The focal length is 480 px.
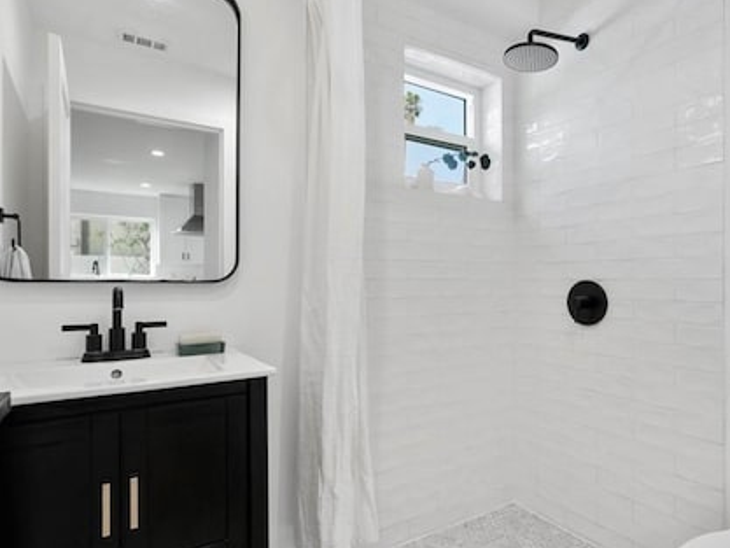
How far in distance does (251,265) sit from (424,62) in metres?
1.33

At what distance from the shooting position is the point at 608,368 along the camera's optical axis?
191cm

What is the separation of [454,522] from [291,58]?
2103 millimetres

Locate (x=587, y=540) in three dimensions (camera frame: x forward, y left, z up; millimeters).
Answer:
(1945, -984, -1174)

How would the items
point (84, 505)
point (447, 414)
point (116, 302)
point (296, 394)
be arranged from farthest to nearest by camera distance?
point (447, 414)
point (296, 394)
point (116, 302)
point (84, 505)

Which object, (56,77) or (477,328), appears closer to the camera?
(56,77)

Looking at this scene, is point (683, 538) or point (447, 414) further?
point (447, 414)

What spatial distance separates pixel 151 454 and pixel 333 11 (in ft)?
4.91

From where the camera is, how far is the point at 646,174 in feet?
5.88

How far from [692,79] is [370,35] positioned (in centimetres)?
127

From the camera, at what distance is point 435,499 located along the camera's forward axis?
6.94 ft

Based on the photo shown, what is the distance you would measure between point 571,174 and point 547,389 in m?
1.02

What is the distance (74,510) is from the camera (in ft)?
3.85

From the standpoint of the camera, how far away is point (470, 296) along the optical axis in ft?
7.32

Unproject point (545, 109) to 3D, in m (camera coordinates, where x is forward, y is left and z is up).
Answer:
(2.26, -0.89, 0.79)

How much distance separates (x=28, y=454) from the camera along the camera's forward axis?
1139 millimetres

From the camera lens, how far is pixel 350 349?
1658 millimetres

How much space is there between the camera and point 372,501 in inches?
66.3

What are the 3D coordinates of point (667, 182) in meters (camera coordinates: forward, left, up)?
(1.72, -1.16, 0.35)

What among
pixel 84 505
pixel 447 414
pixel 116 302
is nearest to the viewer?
pixel 84 505

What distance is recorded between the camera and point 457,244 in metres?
2.21

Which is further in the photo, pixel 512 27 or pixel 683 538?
pixel 512 27

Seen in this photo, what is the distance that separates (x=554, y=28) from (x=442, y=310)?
1.47 meters
